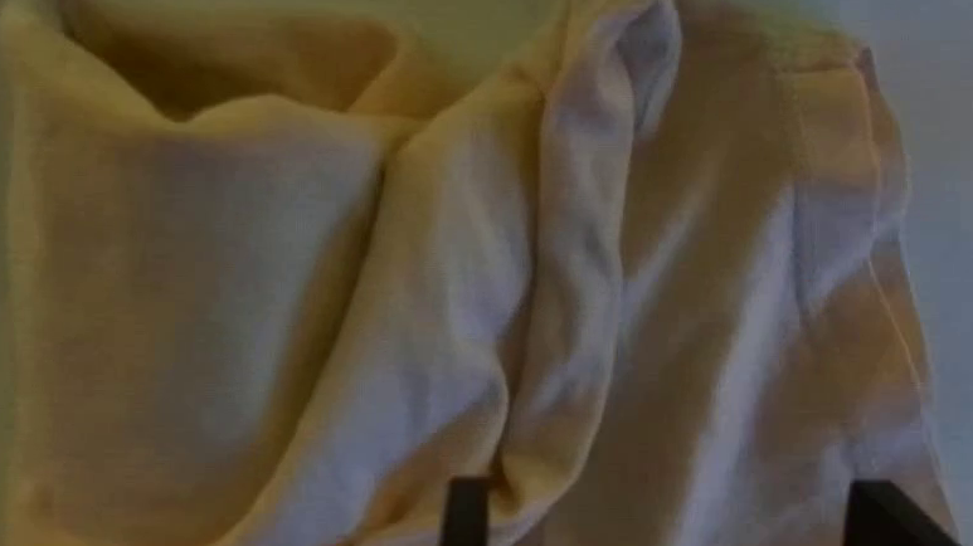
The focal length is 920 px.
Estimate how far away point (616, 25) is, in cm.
19.1
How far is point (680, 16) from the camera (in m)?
0.205
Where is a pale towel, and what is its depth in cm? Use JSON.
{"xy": [382, 281], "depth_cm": 19.7}
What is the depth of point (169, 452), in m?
0.206
